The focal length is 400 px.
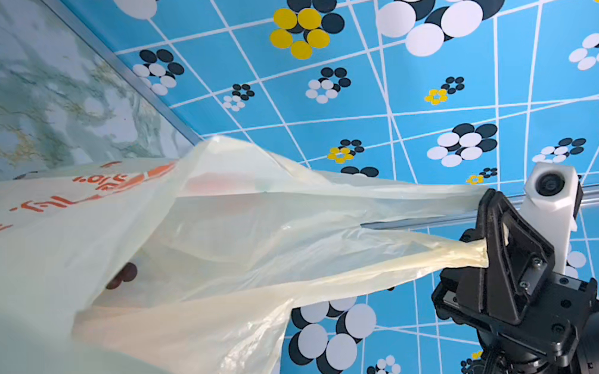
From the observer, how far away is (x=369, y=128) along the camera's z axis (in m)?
0.744

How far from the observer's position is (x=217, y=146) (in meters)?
0.200

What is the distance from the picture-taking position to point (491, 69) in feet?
1.996

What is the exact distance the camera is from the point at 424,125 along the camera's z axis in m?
0.727

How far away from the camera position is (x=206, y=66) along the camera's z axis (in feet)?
2.152

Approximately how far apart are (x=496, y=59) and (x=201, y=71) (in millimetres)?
457

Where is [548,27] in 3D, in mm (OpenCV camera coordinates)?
(348, -208, 540)

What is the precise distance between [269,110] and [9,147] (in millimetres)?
380

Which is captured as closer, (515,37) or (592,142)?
(515,37)

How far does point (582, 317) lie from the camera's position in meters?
0.245

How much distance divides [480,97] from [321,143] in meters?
0.297

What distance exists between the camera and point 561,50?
1.867 feet

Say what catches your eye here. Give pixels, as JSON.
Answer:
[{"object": "dark fruit", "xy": [128, 271]}]

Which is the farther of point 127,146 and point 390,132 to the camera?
point 390,132

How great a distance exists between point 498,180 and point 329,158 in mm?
376

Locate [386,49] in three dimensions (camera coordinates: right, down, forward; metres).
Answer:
(0.132, -0.191, 0.597)

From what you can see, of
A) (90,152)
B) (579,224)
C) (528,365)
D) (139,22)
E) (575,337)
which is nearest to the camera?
(575,337)

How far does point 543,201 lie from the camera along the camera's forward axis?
299 millimetres
